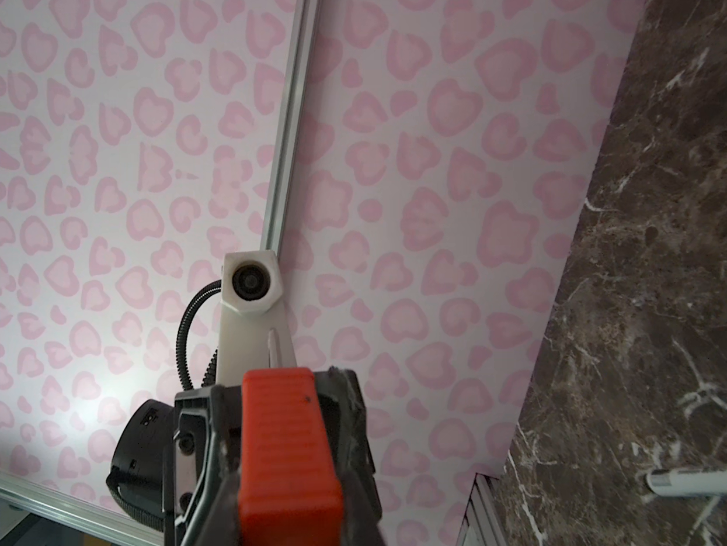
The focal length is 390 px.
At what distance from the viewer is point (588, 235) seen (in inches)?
20.09

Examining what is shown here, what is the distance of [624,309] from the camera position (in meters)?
0.423

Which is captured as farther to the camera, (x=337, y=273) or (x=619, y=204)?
(x=337, y=273)

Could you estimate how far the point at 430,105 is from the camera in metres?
0.587

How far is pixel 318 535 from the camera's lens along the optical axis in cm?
7.5

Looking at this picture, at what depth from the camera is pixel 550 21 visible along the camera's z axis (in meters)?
0.567

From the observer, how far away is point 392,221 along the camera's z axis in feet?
2.020

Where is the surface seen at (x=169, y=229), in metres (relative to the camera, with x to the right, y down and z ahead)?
(-0.334, -0.070, 0.620)

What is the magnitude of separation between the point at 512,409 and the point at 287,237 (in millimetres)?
428

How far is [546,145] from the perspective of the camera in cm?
59.4

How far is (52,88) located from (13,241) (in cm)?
27.7

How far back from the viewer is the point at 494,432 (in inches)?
26.28

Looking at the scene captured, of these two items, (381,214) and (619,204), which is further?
(381,214)

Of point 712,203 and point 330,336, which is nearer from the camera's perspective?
point 712,203

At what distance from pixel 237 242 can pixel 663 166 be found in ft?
1.700

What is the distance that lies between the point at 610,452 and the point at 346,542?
41.0 centimetres

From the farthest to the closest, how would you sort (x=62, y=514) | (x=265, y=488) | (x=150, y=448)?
1. (x=62, y=514)
2. (x=150, y=448)
3. (x=265, y=488)

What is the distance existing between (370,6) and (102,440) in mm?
847

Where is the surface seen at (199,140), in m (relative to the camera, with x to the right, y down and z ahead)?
(-0.267, -0.200, 0.594)

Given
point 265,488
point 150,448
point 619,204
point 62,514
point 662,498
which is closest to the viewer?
point 265,488

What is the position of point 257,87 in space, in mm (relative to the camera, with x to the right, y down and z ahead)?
(-164, -265, 579)

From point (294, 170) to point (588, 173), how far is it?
0.404 metres

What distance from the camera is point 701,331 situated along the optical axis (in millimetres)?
338
